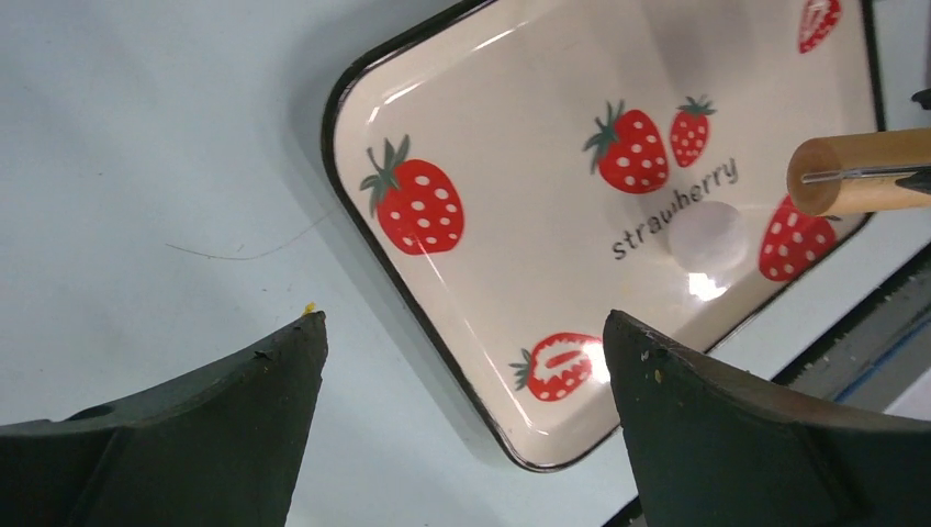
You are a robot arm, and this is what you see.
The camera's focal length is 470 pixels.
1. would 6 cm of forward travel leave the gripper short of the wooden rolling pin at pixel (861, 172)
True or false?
true
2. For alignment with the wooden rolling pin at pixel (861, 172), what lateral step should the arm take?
right 19.4 cm
